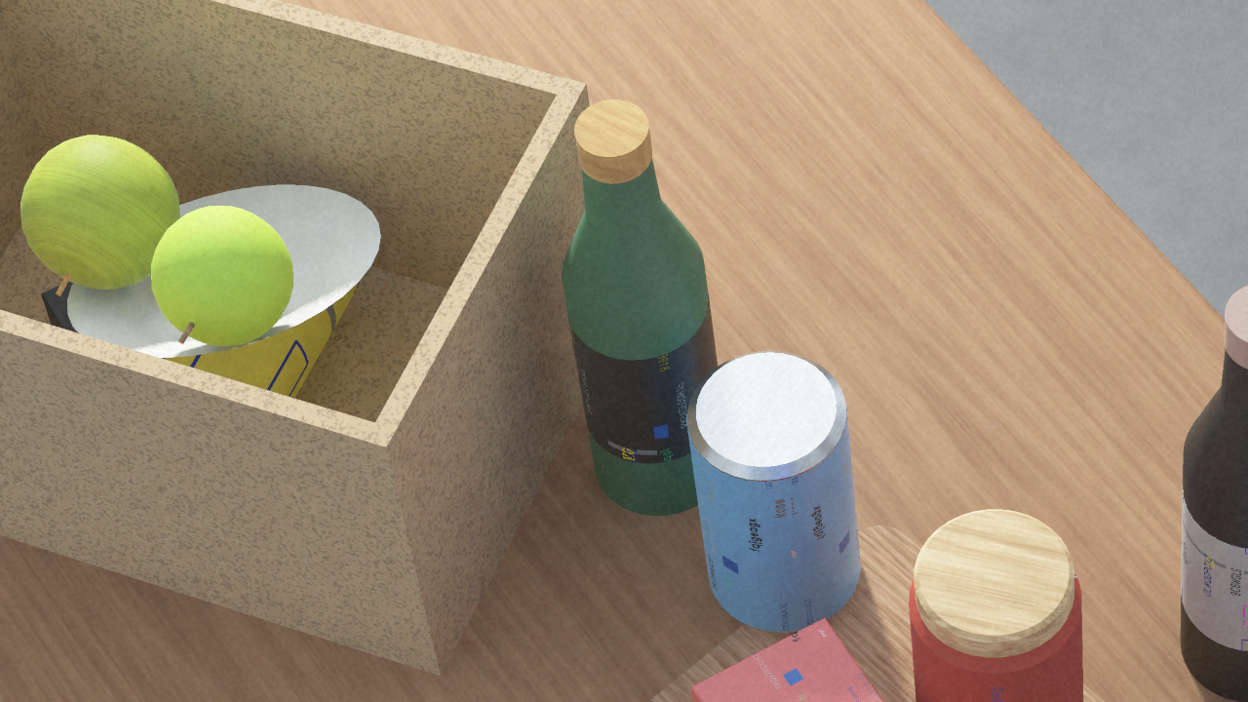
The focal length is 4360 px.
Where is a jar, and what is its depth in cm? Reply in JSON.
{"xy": [995, 612], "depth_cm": 170.6}
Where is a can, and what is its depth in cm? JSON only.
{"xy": [775, 489], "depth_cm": 178.1}
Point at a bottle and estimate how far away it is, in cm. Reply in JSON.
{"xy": [635, 316], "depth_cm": 180.1}
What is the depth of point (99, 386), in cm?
179.6
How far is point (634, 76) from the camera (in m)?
2.067
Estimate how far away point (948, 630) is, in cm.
170.6
